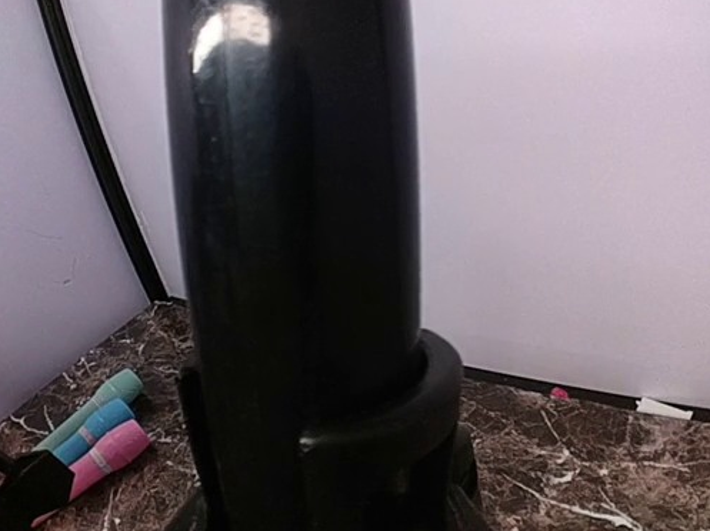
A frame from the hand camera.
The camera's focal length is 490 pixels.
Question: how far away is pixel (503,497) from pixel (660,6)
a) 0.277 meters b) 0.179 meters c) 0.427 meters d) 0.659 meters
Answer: c) 0.427 meters

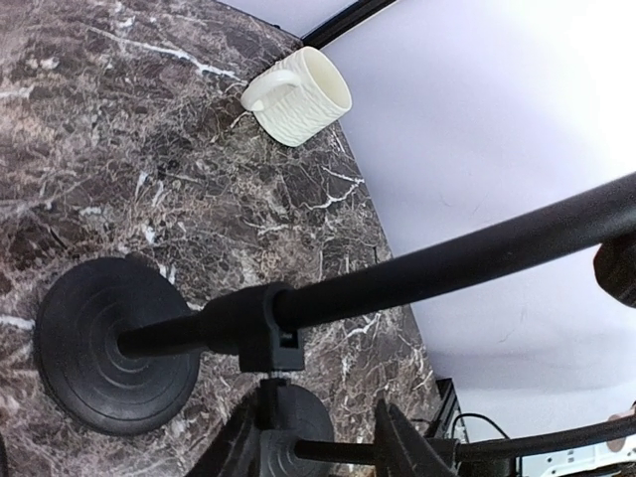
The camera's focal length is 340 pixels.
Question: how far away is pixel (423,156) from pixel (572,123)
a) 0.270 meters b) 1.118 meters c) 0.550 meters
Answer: a) 0.270 meters

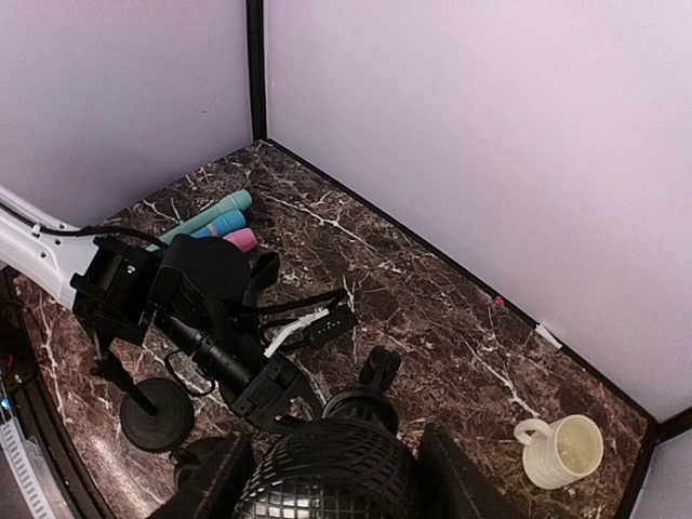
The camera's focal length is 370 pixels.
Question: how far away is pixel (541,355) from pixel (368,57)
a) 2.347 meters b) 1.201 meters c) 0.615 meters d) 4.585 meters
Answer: c) 0.615 meters

